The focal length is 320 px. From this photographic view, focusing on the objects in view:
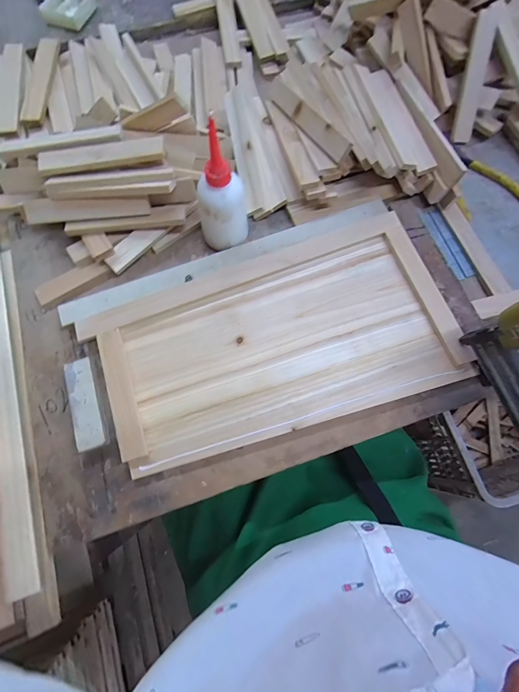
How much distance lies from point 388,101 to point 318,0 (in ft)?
1.068

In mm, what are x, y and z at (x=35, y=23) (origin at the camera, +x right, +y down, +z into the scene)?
(-397, -572, 575)

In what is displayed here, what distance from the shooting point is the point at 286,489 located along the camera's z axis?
1.406 ft

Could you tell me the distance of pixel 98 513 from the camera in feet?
1.163

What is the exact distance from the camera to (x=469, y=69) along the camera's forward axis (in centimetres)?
49.2

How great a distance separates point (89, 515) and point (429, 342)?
448 millimetres

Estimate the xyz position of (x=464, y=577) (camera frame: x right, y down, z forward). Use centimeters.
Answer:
(16.1, 18.2, 25.6)

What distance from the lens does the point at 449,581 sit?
0.255 meters

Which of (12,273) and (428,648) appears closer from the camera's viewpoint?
(428,648)

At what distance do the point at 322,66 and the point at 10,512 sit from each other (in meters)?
0.718

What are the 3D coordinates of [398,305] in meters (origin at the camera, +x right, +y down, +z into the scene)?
(0.184, -0.054, 0.427)

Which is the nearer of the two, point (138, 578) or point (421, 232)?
point (421, 232)

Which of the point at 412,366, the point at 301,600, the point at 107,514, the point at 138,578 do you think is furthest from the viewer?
the point at 138,578

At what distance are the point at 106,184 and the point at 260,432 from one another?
362 mm

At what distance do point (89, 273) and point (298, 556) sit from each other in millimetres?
416

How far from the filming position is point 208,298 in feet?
1.381

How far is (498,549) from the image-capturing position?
93.5 cm

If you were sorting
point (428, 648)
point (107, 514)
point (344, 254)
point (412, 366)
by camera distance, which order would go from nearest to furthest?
1. point (428, 648)
2. point (107, 514)
3. point (412, 366)
4. point (344, 254)

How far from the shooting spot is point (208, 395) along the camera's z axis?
39.1cm

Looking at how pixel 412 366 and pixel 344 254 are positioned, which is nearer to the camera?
pixel 412 366

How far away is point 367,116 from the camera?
47.6 centimetres

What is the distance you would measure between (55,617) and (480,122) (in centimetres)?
86.2

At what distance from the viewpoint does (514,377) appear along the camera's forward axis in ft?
1.172
